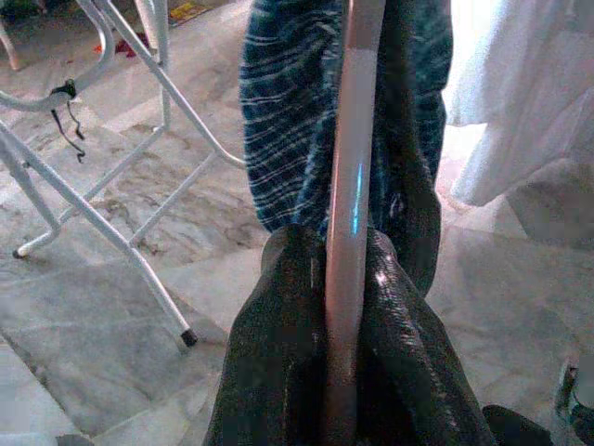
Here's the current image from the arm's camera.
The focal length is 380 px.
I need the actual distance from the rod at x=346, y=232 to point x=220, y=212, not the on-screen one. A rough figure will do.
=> around 95 centimeters
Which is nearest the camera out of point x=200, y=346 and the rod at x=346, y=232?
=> the rod at x=346, y=232
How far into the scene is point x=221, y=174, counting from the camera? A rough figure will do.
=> around 108 centimeters
